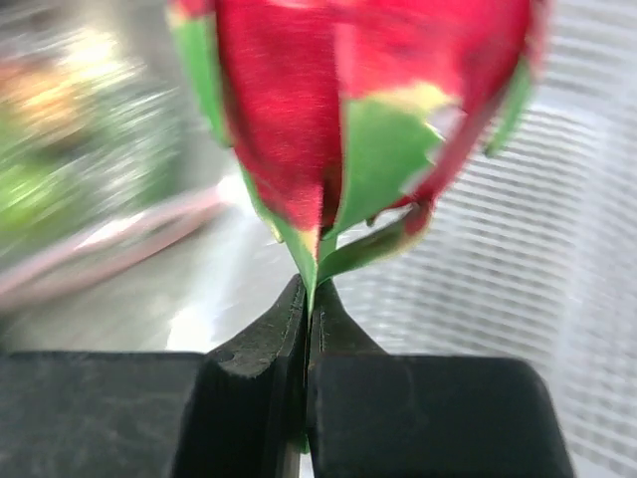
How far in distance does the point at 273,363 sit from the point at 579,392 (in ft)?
0.953

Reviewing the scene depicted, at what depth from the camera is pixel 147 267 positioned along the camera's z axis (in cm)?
33.2

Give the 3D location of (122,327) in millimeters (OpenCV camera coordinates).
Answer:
(-168, 74, 321)

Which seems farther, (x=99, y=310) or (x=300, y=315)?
(x=99, y=310)

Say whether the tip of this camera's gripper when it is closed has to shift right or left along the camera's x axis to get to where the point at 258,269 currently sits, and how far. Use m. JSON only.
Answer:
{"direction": "left", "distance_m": 0.051}

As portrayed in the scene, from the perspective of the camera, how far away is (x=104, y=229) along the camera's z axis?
0.345m

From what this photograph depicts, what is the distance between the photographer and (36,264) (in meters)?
0.343

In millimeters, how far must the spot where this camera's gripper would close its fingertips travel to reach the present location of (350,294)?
162

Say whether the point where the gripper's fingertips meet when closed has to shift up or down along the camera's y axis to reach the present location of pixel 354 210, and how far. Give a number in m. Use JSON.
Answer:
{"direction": "up", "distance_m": 0.025}

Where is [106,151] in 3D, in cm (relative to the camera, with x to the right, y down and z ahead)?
(-20.6, -8.0, 36.4)

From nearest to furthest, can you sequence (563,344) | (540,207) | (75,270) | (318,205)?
(318,205)
(563,344)
(540,207)
(75,270)

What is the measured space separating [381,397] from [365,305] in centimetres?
27.7

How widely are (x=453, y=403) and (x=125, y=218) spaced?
367 millimetres

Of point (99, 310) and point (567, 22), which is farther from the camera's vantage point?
point (99, 310)

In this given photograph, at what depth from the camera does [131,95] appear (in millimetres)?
378

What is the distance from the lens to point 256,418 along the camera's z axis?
0.054m

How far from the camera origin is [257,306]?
0.314m

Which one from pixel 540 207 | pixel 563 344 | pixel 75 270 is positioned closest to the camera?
pixel 563 344

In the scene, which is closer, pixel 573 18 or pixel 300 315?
pixel 300 315

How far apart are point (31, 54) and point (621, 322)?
0.585 m

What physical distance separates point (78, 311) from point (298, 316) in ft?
1.008

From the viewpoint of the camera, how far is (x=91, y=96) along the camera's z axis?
0.382 metres

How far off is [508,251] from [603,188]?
0.309ft

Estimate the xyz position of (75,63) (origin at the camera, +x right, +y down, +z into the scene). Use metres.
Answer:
(-0.256, -0.177, 0.394)

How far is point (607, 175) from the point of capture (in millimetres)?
311

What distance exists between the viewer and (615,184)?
1.013 feet

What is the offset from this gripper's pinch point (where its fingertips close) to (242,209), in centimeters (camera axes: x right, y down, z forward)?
(-6.7, -4.2, 18.7)
